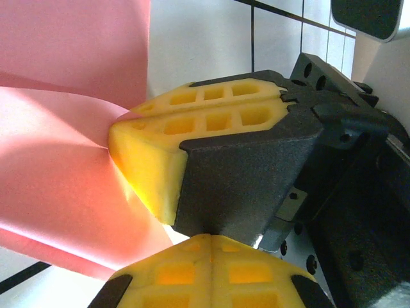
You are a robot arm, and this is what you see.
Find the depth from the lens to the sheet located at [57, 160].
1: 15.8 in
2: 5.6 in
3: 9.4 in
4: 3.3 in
4: 3.3 in
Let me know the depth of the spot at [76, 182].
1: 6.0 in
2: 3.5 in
2: 3.5 in
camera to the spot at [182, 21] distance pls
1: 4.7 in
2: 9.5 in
1: 4.7 in
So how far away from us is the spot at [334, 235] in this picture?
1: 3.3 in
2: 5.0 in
1: 3.3 in
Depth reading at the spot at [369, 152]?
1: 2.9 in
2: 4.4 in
1: 2.9 in
